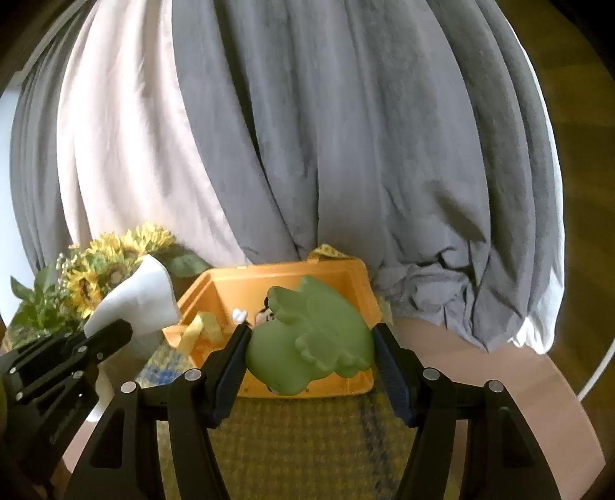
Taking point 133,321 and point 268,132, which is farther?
point 268,132

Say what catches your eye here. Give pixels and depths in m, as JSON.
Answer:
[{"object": "yellow-blue woven mat", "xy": [308, 442], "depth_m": 0.243}, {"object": "soft green toy", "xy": [311, 335], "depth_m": 0.093}]

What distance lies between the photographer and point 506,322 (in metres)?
0.31

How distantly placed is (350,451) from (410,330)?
0.912 ft

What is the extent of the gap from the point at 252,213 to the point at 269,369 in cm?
36.0

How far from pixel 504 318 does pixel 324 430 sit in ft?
1.17

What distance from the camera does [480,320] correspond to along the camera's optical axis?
0.36 m

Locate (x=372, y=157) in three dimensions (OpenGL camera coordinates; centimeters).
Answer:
(10.2, 17.8, -35.9)

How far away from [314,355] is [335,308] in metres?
0.03

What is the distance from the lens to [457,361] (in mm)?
336

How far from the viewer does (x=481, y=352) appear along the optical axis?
33.7 cm

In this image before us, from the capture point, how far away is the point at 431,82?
0.801 feet

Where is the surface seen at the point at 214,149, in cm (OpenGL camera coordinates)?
(-17.5, 20.8, -36.7)

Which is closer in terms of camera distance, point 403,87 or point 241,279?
point 403,87

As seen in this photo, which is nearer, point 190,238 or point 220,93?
point 220,93

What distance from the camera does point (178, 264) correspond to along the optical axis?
0.42 m

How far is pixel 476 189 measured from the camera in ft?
0.96

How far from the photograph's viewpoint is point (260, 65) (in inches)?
11.14
